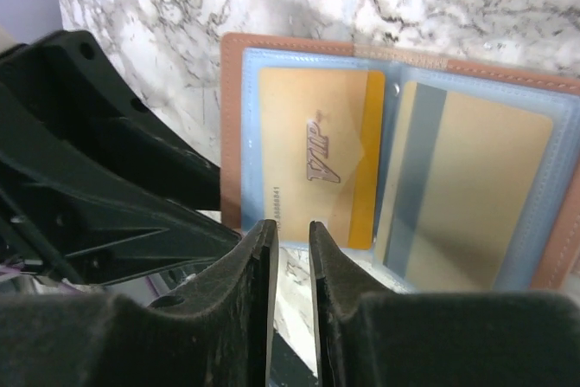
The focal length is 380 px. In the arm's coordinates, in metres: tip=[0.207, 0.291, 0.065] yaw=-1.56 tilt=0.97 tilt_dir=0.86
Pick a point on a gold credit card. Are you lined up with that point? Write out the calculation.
Gold credit card: at (320, 103)
Spot straight below the gripper: (352, 206)
Gap right in the picture ~ -0.009 m
Gap up in the picture ~ 0.047 m
Picture right, in the arm's axes = (cos(yaw), sin(yaw)) = (cos(-1.56), sin(-1.56)) = (0.011, -1.000)
Picture up, in the arm's axes = (-sin(yaw), cos(yaw)) = (1.000, 0.011)
Move = gap right * picture right + gap up * picture up = -0.009 * (0.011, -1.000) + 0.047 * (1.000, 0.011) = (0.047, 0.010) m
New position = tip + move = (0.207, 0.291) + (0.047, 0.010) = (0.254, 0.301) m
Distance to move = sqrt(0.047**2 + 0.010**2) = 0.048 m
Lined up (within 0.02 m)? 0.048 >= 0.02, so no
